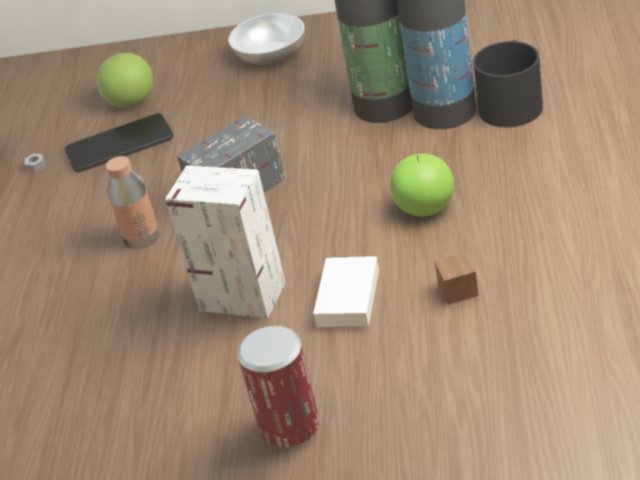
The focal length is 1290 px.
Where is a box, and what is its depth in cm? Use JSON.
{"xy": [346, 292], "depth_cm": 151.3}
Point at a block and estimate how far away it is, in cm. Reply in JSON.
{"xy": [456, 278], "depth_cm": 148.0}
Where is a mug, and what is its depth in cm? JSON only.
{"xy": [508, 91], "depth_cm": 171.8}
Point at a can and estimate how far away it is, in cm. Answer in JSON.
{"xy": [279, 386], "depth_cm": 130.8}
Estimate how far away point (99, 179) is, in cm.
182.5
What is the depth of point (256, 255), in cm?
148.8
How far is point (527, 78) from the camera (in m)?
1.713
